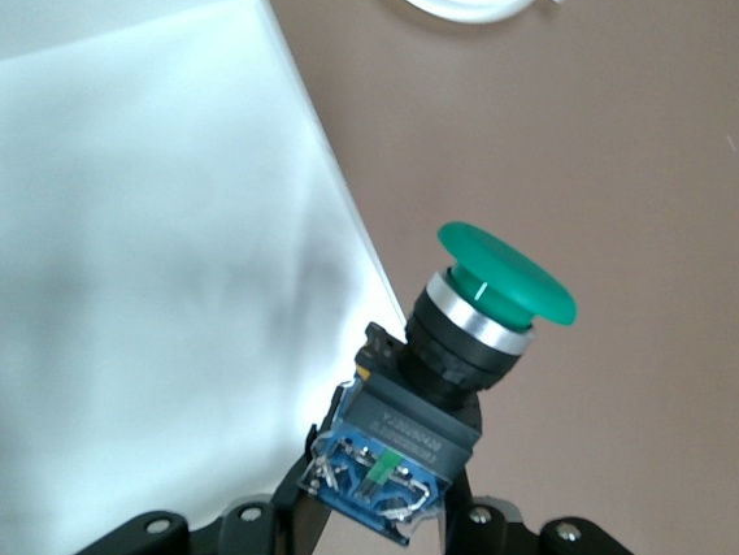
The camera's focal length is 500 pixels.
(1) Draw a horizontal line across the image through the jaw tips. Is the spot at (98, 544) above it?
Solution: no
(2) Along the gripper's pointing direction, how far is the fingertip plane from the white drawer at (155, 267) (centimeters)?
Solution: 14.7 cm
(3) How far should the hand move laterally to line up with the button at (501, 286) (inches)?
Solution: right by 1.1 in
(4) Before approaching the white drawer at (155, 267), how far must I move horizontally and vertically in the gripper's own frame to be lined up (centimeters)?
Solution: left by 14.7 cm, up by 6.0 cm
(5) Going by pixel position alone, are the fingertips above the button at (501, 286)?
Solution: no
